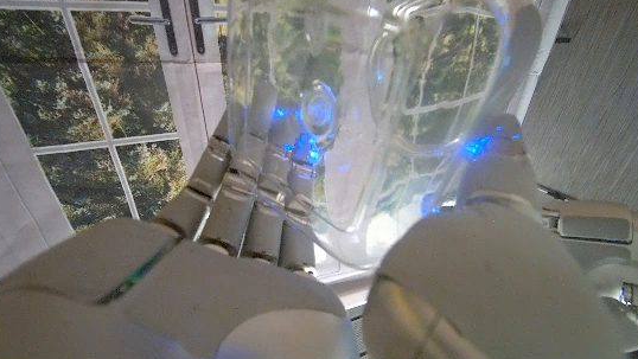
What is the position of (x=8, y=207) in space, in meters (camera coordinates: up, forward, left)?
(-0.047, 0.430, 0.551)

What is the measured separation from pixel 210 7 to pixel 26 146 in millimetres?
374

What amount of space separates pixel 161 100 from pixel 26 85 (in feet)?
0.610

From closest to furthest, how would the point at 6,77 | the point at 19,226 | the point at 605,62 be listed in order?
1. the point at 6,77
2. the point at 19,226
3. the point at 605,62

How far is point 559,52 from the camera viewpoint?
1541 mm

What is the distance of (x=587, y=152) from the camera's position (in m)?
1.506

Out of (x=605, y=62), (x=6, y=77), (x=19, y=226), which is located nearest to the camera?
(x=6, y=77)

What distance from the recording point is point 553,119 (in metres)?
1.608

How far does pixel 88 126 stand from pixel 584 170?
211.0cm

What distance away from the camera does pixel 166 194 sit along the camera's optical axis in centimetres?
53.8

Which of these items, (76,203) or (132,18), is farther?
(76,203)

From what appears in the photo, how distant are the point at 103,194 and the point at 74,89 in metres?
0.181

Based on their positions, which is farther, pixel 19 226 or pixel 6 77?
pixel 19 226

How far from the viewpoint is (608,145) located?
56.39 inches

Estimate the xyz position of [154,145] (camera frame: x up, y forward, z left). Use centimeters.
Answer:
(6.1, 49.3, 31.8)

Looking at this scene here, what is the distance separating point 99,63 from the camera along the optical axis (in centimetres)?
41.4

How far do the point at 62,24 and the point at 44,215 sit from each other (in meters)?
0.314

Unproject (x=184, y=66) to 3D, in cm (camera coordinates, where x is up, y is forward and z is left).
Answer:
(18.4, 46.7, 24.1)

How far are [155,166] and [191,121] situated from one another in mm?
111

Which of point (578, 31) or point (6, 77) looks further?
point (578, 31)

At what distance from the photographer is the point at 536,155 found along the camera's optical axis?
1707mm

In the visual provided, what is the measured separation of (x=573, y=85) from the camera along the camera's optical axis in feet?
4.974

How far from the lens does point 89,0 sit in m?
0.386
